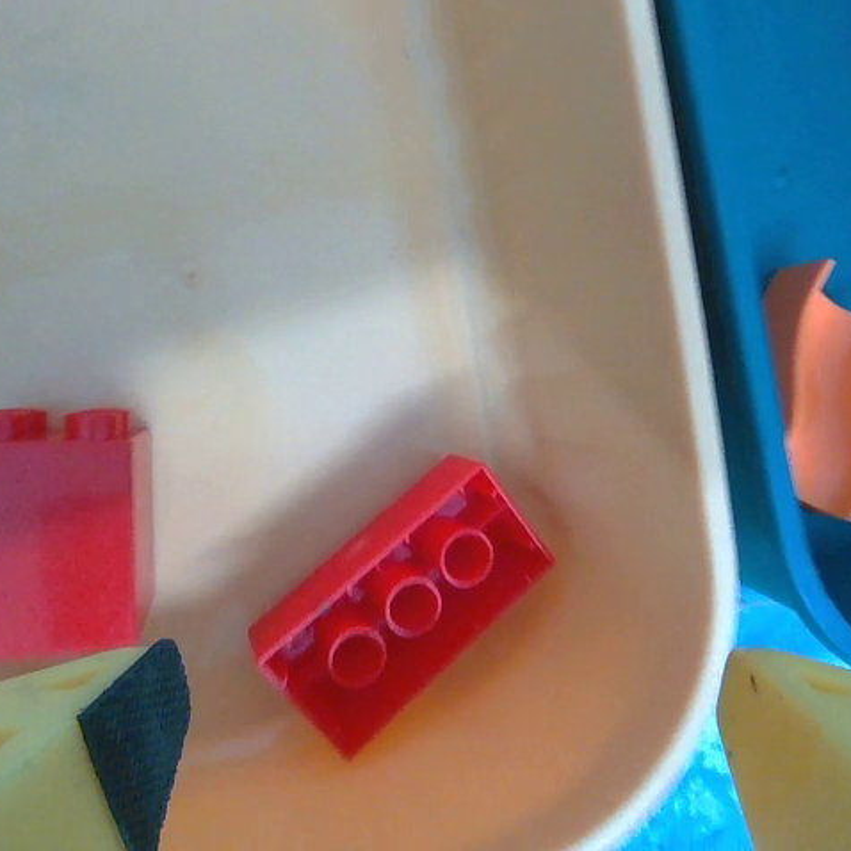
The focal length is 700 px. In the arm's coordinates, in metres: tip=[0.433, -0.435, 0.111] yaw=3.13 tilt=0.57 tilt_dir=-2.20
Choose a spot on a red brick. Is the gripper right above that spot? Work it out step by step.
Red brick: at (403, 602)
Where the gripper would land: (350, 590)
Error right in the image ≈ 0.012 m
Error up in the image ≈ -0.004 m
Image right, in the arm's axes = (cos(yaw), sin(yaw)) = (cos(3.13), sin(3.13)) = (-1.000, 0.012)
Image up, in the arm's axes = (-sin(yaw), cos(yaw)) = (-0.012, -1.000)
Move = error right * image right + error up * image up = 0.012 * (-1.000, 0.012) + (-0.004) * (-0.012, -1.000) = (-0.012, 0.004) m
Target = tip + move = (0.433, -0.435) + (-0.012, 0.004) = (0.421, -0.431) m
Distance to move = sqrt((-0.012)^2 + 0.004^2) = 0.013 m
Lined up (within 0.02 m)? 0.013 < 0.02, so yes
